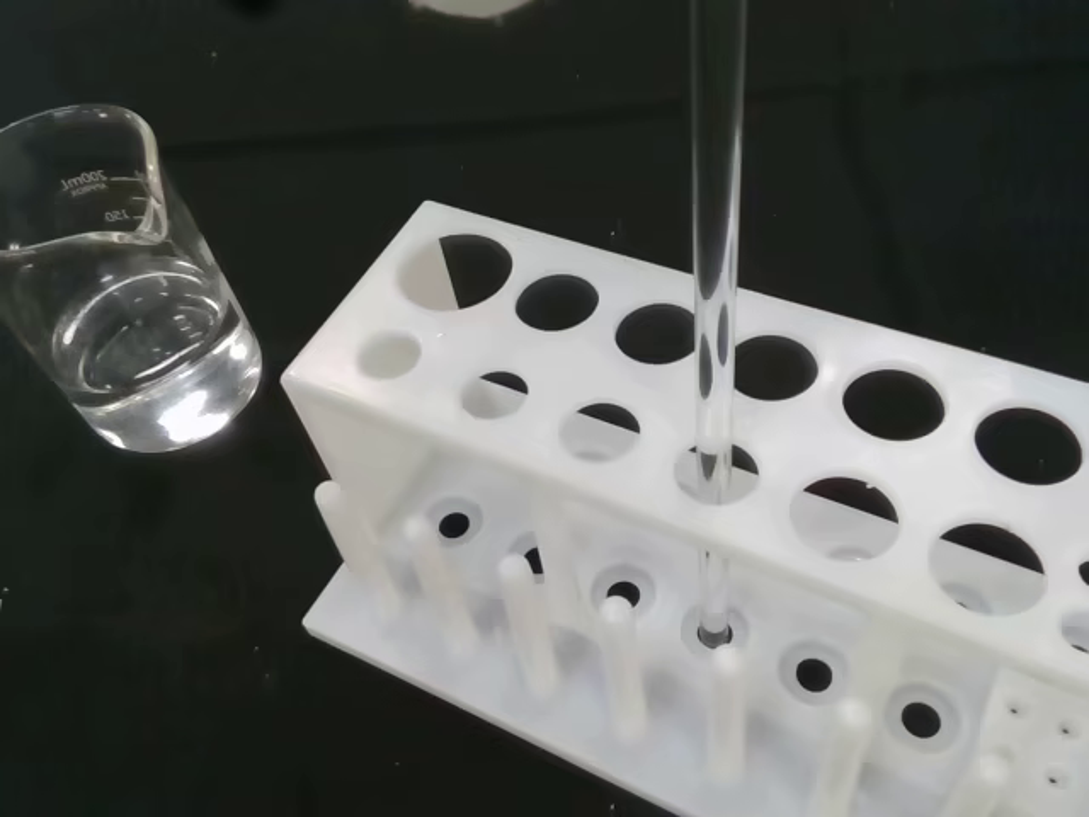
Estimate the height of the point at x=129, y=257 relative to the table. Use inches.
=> 3.2
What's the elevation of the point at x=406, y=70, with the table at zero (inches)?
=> 0.0
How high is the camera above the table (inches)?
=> 11.0
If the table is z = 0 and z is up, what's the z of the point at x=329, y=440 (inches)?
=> 2.5
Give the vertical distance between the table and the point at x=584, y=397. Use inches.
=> 3.5
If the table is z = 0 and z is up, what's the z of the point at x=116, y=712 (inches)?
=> 0.0
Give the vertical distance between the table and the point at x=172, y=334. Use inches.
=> 1.8
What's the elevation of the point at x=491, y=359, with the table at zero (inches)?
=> 3.4
